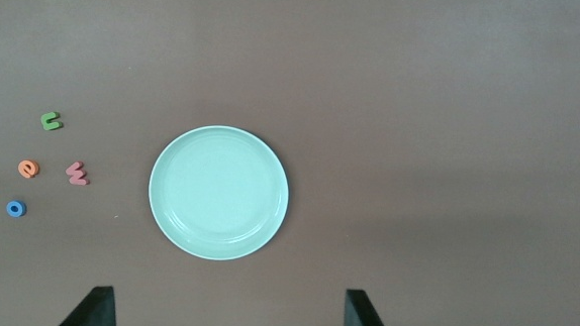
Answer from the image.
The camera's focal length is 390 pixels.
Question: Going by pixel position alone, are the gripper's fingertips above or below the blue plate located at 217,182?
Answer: Below

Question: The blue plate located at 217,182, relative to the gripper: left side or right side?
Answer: Left

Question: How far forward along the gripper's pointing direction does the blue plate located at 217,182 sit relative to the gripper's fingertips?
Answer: ~16.2 inches

